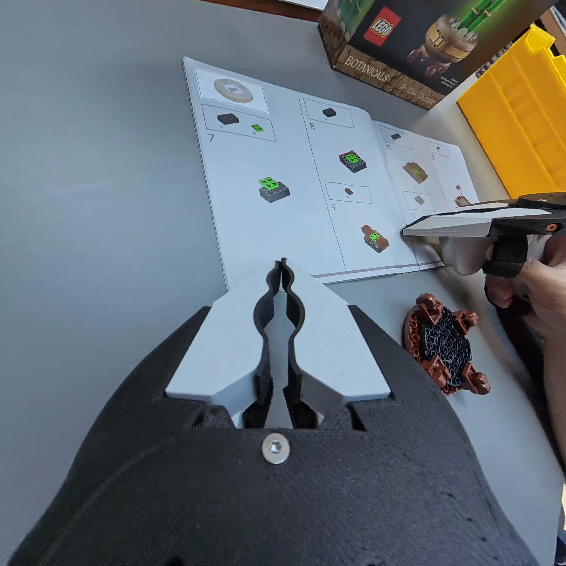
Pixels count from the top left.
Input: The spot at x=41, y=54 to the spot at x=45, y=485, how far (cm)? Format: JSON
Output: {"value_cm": 20.6}
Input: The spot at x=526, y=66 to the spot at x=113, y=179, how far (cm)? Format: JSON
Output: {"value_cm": 54.8}
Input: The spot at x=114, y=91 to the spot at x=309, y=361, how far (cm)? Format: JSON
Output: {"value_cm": 18.8}
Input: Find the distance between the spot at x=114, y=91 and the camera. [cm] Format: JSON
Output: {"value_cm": 14.0}
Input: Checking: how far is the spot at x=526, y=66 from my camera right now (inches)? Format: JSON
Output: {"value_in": 13.3}
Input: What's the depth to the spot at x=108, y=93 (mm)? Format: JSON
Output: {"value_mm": 139}
